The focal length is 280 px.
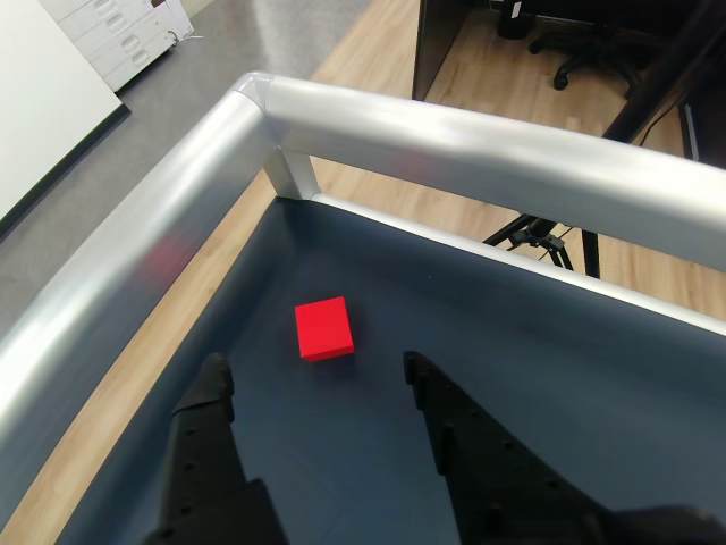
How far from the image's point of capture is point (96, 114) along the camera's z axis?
155.4 centimetres

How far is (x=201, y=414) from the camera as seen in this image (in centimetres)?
8.7

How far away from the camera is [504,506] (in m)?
0.059

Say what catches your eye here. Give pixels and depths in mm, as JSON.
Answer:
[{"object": "small bright red cube", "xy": [322, 329], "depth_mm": 159}]

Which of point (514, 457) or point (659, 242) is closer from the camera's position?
point (514, 457)

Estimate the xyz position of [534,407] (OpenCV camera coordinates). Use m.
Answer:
(0.103, 0.077, 0.159)

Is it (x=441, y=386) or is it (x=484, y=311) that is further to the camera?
(x=484, y=311)

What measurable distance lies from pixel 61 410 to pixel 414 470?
165mm

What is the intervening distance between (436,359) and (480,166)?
0.370 ft

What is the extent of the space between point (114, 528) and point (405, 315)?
0.676 feet

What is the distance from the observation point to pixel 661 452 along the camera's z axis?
0.475ft

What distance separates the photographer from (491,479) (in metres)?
0.065

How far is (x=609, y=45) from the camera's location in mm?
1293

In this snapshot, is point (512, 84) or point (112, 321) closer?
point (112, 321)

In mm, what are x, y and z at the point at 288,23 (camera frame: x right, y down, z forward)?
(-449, -1698, 1886)

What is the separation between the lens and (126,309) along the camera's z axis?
123 mm

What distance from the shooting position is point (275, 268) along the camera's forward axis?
0.209 meters

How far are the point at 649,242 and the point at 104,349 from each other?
9.60 inches
